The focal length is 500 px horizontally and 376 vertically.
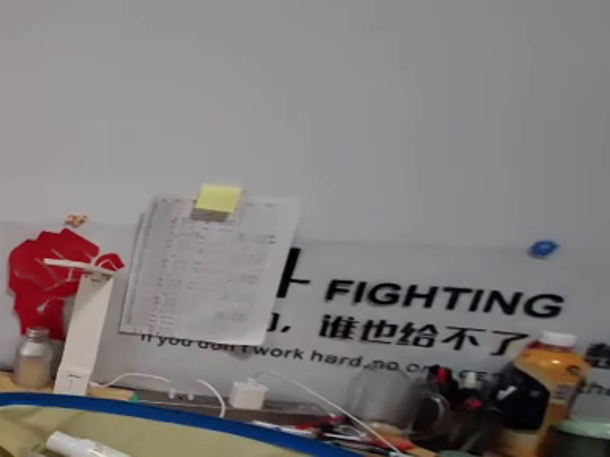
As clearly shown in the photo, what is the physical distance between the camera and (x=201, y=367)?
854mm

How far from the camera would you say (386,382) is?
0.91m

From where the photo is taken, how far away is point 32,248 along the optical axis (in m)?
0.77

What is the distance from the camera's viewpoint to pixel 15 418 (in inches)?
17.80

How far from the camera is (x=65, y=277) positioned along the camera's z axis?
78.3 centimetres

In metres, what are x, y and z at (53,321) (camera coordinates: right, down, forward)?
(-0.360, 0.193, 0.766)

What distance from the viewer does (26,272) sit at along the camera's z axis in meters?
0.76

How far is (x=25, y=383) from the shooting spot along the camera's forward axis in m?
0.72

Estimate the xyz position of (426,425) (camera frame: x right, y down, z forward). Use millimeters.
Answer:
(162, 364, 846)

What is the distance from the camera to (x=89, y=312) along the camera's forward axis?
2.511ft

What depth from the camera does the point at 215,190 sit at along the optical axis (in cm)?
81.2
